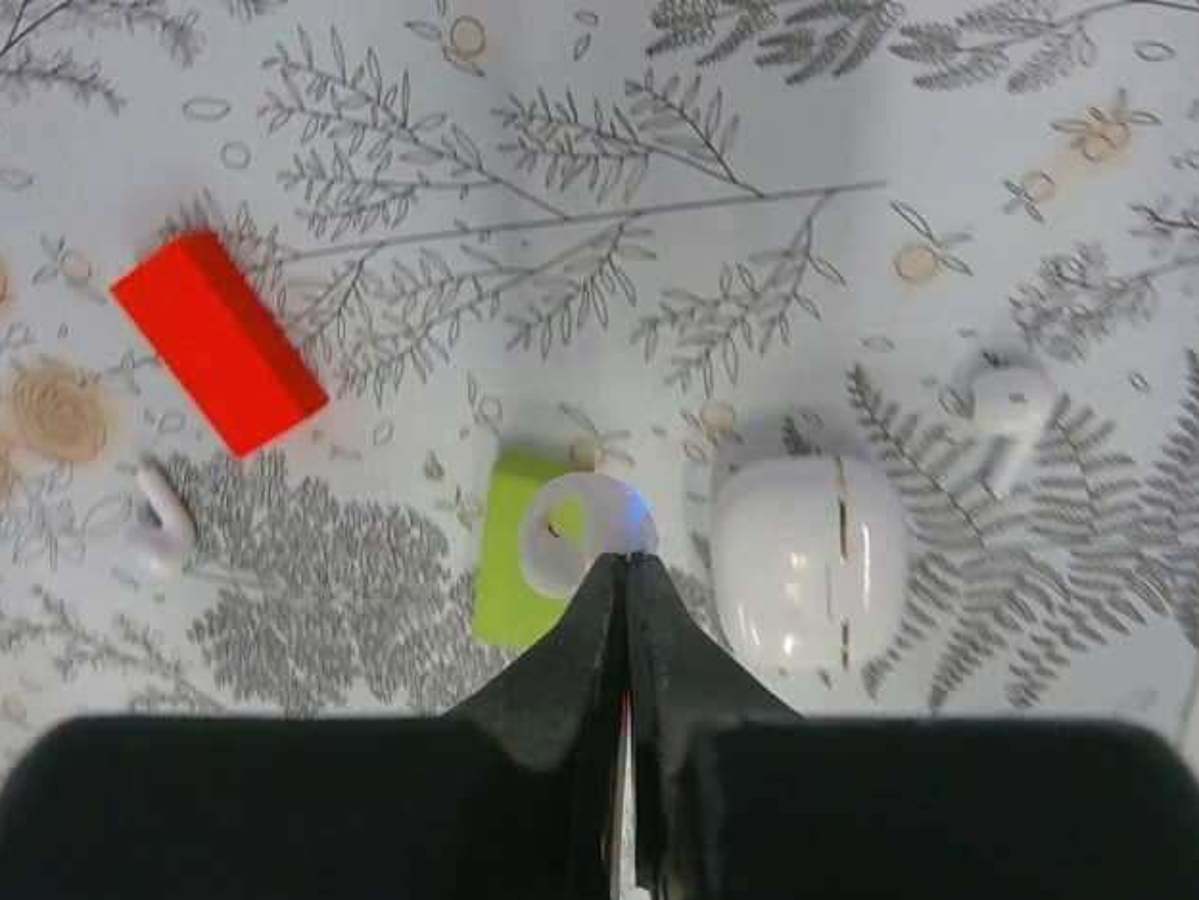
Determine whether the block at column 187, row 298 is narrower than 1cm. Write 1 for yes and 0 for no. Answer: 0
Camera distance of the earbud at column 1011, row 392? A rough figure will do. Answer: Roughly 18cm from the viewpoint.
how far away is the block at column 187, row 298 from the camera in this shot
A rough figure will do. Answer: Estimated at 19cm.
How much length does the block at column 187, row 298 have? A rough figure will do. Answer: I make the block at column 187, row 298 about 5cm.
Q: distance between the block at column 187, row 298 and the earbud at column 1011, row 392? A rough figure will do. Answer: 19cm
